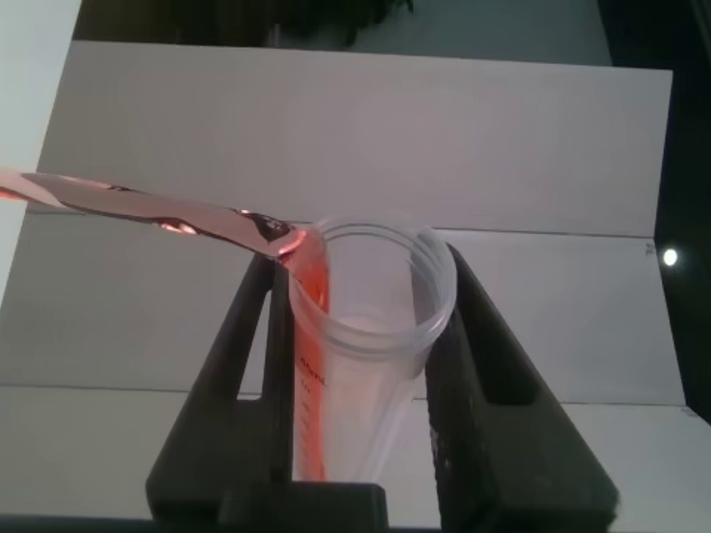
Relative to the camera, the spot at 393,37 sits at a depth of 299cm.
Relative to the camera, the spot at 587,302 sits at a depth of 124cm.
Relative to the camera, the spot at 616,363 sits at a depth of 121cm.
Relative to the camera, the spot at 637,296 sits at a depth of 127cm.
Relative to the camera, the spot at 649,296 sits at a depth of 127cm.
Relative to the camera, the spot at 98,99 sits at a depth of 109cm.
